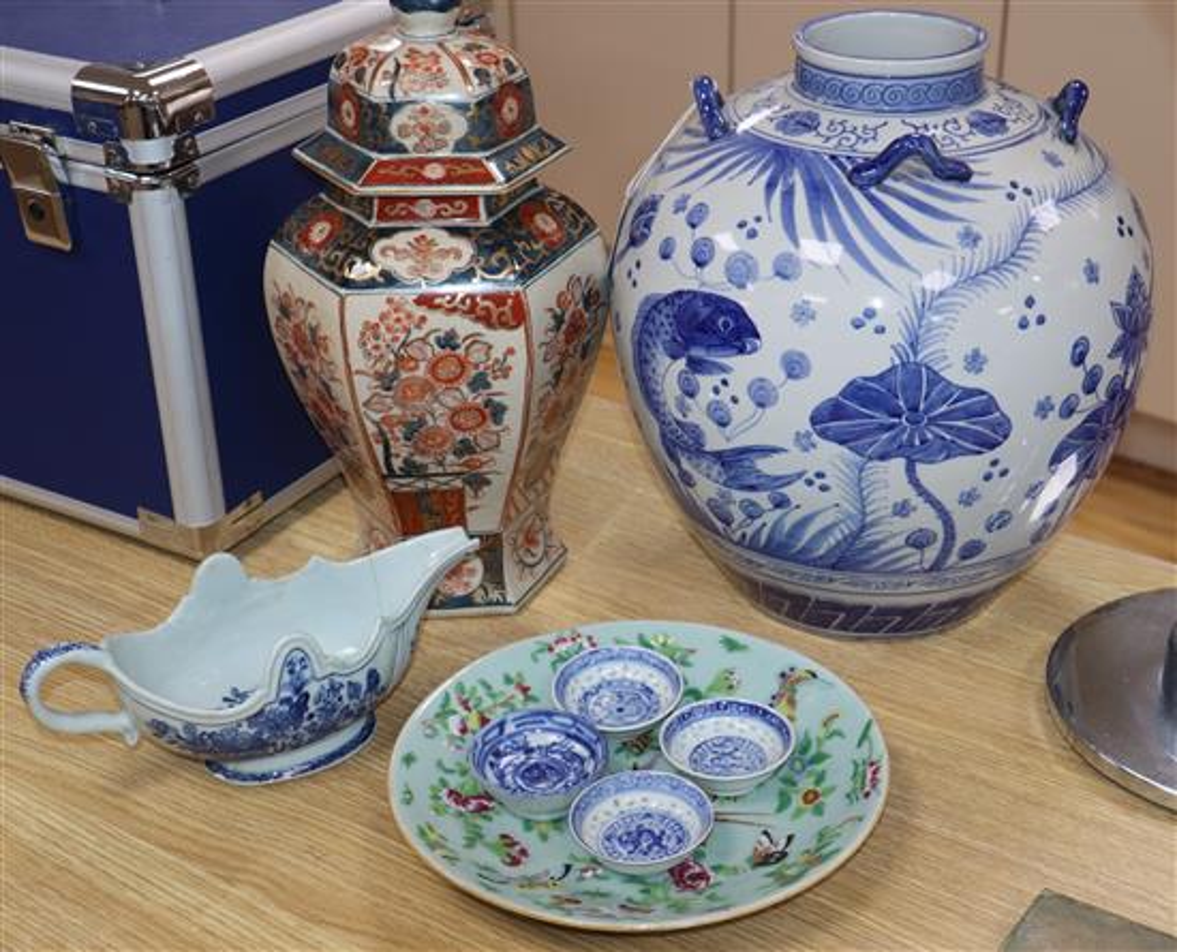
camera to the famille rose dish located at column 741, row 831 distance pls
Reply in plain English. Somewhere near 1.39m.
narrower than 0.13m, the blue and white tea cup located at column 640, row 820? yes
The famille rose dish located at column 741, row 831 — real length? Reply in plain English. I'd say 0.26m.
